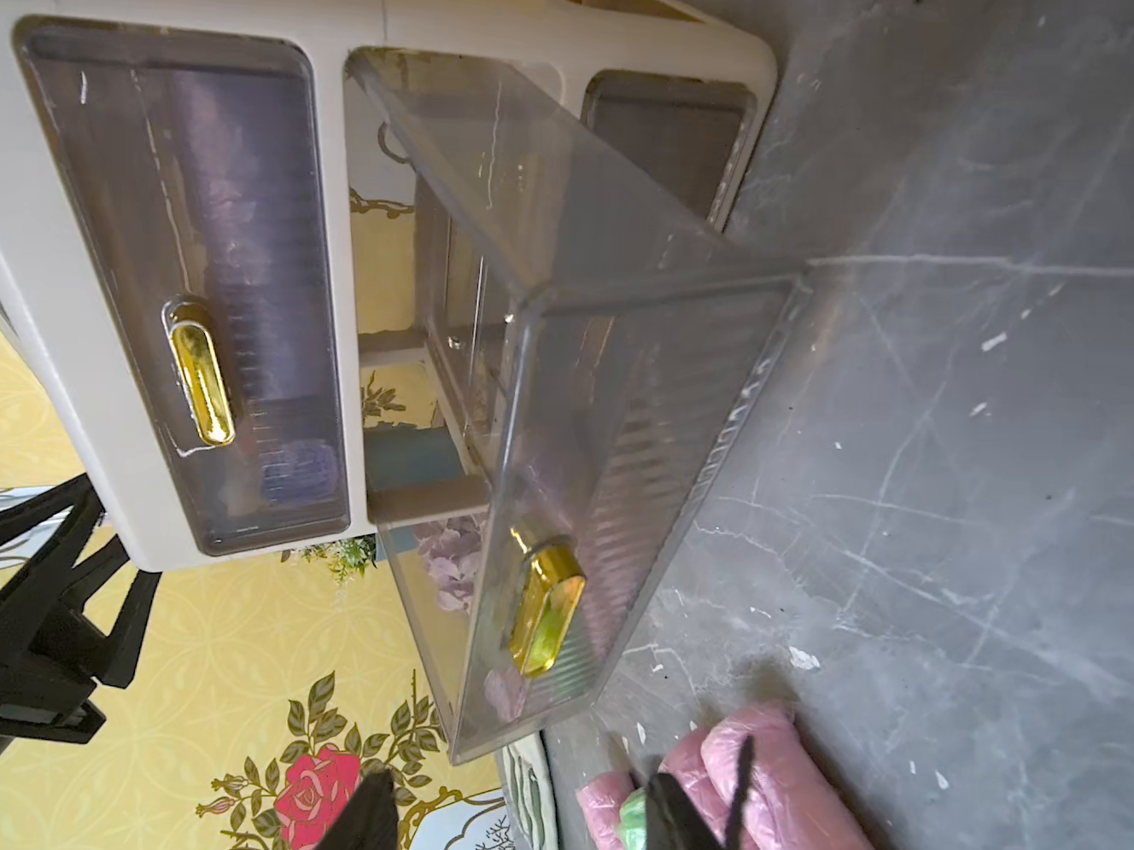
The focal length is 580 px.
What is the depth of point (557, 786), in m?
0.542
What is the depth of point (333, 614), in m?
0.846
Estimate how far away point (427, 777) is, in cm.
79.9
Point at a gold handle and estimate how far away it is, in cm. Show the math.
Pixel: (189, 321)
Edge pixels: (181, 304), (219, 445)
Span in the image = √((219 − 181)² + (445 − 304)²) = 146 px
Actual span ≈ 5.1 cm
Distance from the camera = focal length × actual span ÷ span in the image = 580 × 5.1 ÷ 146 = 20.3 cm
